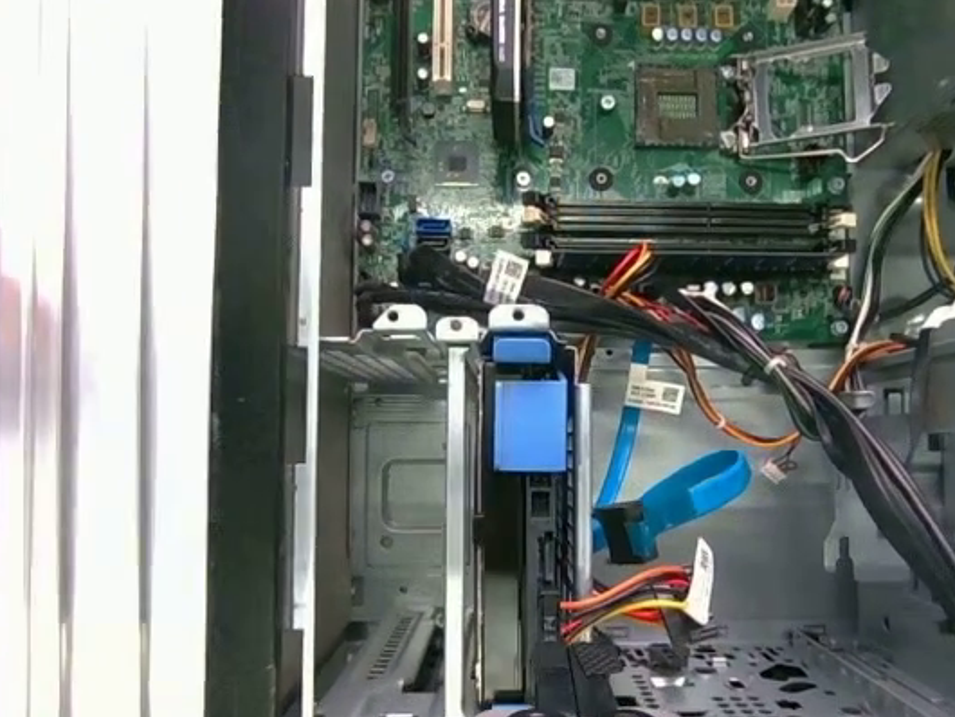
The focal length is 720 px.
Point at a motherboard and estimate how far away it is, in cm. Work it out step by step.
Pixel: (561, 112)
Edge pixels: (359, 152), (844, 152)
Apparent size = 844 - 359 = 485 px
True size ≈ 23.3 cm
Distance = focal length × true size / apparent size = 720 × 23.3 / 485 = 34.6 cm
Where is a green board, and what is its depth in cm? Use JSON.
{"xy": [442, 166], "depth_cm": 35.1}
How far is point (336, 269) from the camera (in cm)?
29.4
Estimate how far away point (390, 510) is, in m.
0.356
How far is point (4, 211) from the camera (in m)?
0.362
